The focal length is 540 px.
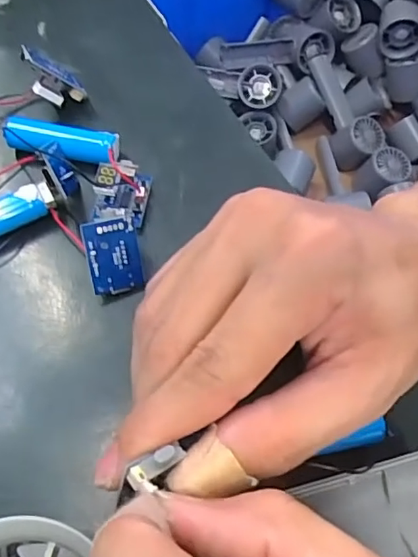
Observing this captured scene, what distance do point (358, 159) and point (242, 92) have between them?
0.184 meters

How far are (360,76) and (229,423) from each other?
29.09 inches

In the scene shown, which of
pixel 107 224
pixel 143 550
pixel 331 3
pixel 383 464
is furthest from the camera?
pixel 331 3

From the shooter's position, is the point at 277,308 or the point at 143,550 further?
the point at 277,308

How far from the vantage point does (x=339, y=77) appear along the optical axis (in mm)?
770

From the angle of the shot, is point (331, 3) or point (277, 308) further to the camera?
point (331, 3)

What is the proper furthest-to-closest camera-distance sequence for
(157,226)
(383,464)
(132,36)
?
1. (132,36)
2. (157,226)
3. (383,464)

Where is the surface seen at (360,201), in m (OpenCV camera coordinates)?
(0.195, -0.099, 0.705)

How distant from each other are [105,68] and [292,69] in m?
0.540

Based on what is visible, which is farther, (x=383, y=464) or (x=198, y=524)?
(x=383, y=464)

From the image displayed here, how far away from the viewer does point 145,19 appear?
289mm

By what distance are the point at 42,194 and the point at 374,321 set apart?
147 millimetres

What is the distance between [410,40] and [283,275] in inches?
27.64

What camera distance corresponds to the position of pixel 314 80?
0.758m

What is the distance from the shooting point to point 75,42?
0.280m

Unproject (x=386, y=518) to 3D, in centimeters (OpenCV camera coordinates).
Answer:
(5.6, 7.5, 17.1)

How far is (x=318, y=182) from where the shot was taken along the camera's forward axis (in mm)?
760

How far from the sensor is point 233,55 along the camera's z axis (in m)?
0.729

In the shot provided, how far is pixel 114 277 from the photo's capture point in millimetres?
219

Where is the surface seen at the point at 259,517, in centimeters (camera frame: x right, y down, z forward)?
(1.1, 5.3, 12.0)

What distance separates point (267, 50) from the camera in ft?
2.434

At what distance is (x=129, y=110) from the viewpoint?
0.266 m

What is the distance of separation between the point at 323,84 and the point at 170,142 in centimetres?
57.4
